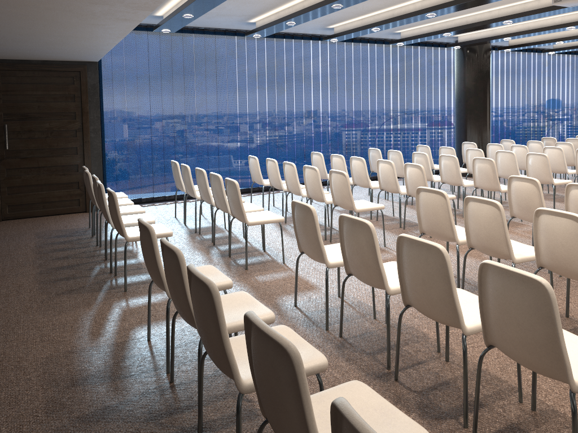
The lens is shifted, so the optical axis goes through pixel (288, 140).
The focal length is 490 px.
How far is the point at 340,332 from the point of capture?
134 inches

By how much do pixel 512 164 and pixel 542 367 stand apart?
620 cm

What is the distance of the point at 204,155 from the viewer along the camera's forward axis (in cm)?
918

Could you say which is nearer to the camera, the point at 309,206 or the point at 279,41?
the point at 309,206

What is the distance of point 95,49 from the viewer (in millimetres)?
6646

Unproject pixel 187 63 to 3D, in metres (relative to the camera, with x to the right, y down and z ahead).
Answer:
(-1.84, -1.39, 8.95)

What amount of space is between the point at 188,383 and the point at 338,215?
189 inches

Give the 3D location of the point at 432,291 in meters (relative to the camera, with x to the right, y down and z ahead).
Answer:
(0.73, 0.77, 2.51)

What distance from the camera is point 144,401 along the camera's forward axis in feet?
8.87

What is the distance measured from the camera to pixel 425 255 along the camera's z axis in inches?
98.9

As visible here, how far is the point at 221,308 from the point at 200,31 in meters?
7.70

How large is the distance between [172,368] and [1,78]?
20.7 feet

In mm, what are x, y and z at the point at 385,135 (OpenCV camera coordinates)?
(2159, -115, 11032)

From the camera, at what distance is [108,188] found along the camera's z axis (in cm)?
455

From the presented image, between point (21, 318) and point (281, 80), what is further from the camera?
point (281, 80)

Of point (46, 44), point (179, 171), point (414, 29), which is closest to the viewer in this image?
point (46, 44)

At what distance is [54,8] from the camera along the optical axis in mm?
4069

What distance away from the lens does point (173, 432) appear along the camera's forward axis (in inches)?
95.6

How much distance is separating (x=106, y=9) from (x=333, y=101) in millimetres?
6714

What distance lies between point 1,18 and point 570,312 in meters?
5.35

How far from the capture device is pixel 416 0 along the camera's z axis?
283 inches

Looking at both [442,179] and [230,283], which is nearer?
[230,283]

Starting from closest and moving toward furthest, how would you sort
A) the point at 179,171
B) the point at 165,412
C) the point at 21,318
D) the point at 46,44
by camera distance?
the point at 165,412 → the point at 21,318 → the point at 46,44 → the point at 179,171
